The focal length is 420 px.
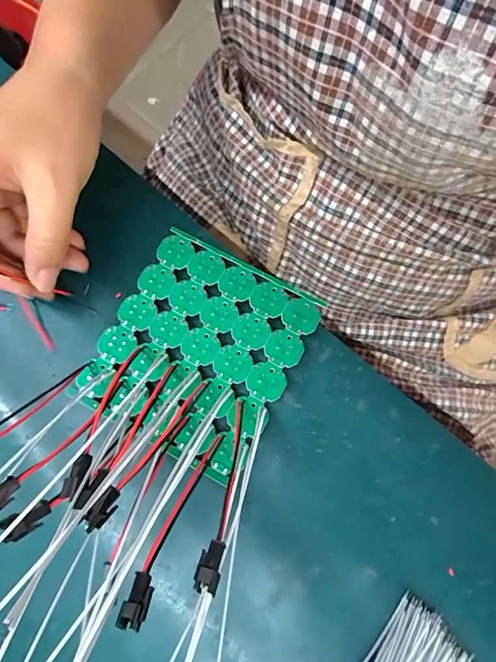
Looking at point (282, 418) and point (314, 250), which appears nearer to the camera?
point (282, 418)

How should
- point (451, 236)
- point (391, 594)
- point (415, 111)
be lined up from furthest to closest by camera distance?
point (451, 236) → point (391, 594) → point (415, 111)

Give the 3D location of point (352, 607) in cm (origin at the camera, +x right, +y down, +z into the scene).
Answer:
(5.4, 14.4, 21.8)

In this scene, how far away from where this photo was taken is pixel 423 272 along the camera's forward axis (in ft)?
0.948

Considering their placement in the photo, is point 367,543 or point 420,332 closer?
point 367,543

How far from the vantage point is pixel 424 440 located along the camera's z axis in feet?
0.792

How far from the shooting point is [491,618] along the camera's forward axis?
21.6 centimetres

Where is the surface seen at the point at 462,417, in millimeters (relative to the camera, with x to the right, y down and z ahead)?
(174, 70, 339)

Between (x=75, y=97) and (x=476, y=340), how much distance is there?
321mm

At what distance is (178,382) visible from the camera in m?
0.241

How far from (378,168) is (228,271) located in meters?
0.103

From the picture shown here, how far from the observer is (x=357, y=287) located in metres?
0.312

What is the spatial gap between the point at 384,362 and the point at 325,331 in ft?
0.378

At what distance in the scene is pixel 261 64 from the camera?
0.224 m

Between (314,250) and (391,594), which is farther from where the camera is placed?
(314,250)

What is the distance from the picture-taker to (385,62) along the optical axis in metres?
0.179

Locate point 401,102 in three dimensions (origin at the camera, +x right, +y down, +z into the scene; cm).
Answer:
(6.7, -10.0, 18.4)

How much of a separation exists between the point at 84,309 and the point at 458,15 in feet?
0.754

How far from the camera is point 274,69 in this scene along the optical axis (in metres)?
0.220

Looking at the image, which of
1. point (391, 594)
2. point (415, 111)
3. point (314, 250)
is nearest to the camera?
point (415, 111)

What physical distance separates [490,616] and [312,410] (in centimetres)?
13.7

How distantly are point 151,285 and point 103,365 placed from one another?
0.182ft

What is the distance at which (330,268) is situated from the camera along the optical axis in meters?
0.309
